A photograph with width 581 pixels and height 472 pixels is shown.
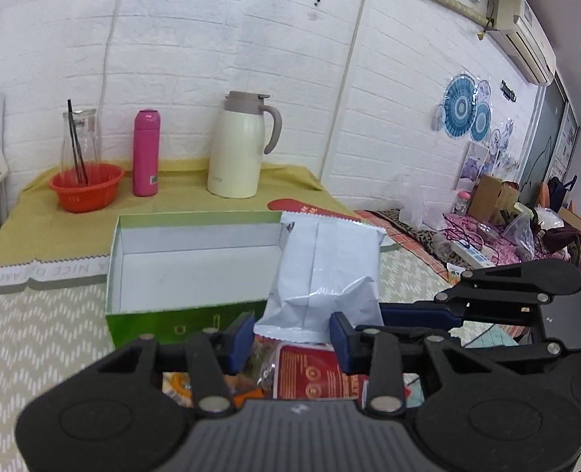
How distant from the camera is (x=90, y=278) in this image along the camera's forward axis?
0.347m

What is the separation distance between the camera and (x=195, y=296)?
37.1 centimetres

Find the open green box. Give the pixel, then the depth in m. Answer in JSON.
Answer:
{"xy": [175, 324], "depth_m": 0.259}

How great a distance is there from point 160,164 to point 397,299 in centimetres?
63.7

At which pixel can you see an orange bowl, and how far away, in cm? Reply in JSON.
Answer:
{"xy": [88, 189], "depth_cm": 46.7}

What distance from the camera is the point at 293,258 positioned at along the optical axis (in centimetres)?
17.2

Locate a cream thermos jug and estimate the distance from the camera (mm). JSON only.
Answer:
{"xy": [238, 144], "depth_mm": 656}

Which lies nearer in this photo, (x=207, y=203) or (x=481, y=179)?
(x=207, y=203)

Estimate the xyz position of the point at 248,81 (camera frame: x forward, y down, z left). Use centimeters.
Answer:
(69.4, -41.0, 11.3)

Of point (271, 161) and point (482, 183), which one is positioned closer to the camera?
point (271, 161)

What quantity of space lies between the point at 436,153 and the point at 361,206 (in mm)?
465

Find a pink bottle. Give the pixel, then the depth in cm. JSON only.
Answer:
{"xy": [146, 152], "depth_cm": 58.5}

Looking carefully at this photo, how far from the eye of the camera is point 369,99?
881 mm

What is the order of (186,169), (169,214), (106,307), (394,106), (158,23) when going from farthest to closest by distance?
1. (394,106)
2. (186,169)
3. (158,23)
4. (169,214)
5. (106,307)

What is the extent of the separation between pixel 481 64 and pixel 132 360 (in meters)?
1.617

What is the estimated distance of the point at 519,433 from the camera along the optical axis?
35mm

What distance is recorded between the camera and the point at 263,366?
0.253 m

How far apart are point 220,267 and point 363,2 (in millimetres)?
882

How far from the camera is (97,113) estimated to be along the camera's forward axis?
21.60 inches

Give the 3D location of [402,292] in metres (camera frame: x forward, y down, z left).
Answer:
(0.473, 0.097, -0.194)

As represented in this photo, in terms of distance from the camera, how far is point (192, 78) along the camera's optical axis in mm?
625
